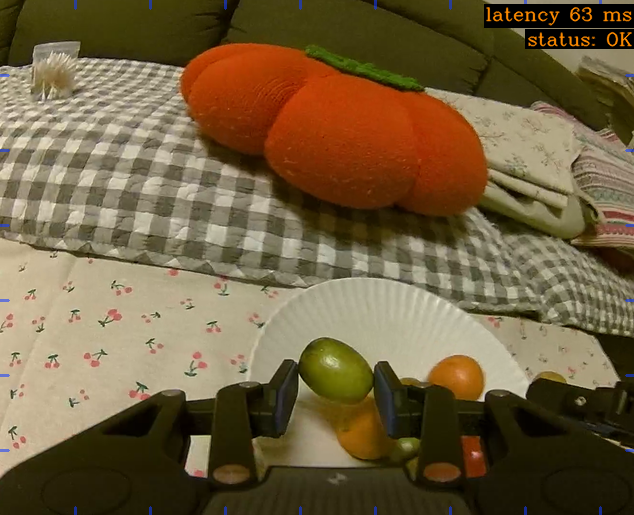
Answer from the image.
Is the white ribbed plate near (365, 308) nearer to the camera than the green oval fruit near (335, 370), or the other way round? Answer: the green oval fruit
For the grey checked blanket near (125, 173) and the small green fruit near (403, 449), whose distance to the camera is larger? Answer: the grey checked blanket
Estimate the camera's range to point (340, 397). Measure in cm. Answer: 14cm
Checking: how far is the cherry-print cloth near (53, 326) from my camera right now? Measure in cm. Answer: 20cm
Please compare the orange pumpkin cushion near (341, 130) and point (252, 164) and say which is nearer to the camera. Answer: the orange pumpkin cushion near (341, 130)
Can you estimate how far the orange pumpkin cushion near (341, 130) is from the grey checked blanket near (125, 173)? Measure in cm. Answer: 18cm
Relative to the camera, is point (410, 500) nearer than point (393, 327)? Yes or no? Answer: yes
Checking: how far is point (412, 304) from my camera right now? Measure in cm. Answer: 28cm
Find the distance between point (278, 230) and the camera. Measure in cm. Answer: 29cm
